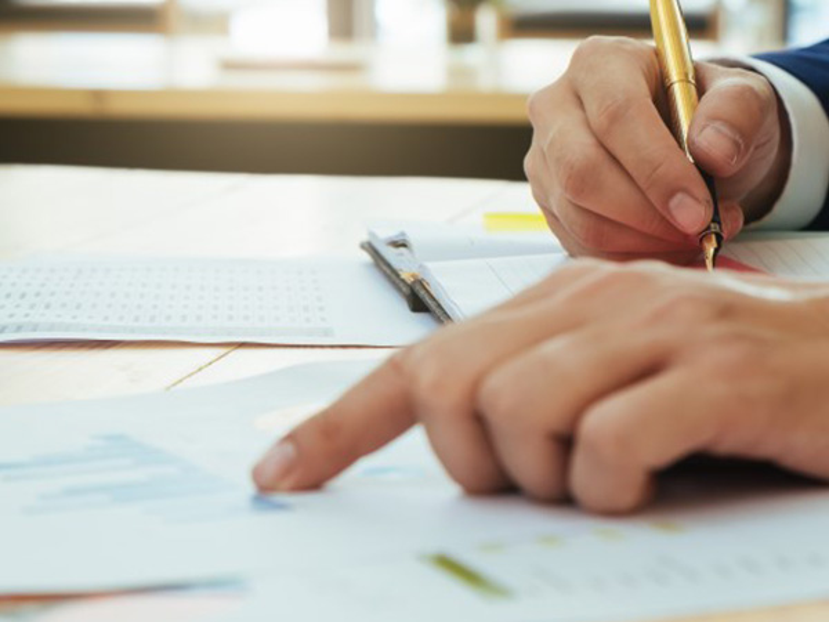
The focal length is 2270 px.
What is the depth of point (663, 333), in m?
0.62
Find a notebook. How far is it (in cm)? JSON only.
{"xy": [793, 255], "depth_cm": 90.6}
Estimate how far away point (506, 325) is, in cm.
62.7
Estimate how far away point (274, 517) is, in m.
0.61
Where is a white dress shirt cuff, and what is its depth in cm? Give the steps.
Location: (803, 151)
Edges: (793, 76), (803, 227)
Apparent size = √((803 - 793)² + (227 - 76)²) = 151 px
Real size ≈ 6.7 cm
Depth = focal length × real size / apparent size = 2270 × 6.7 / 151 = 100.7 cm
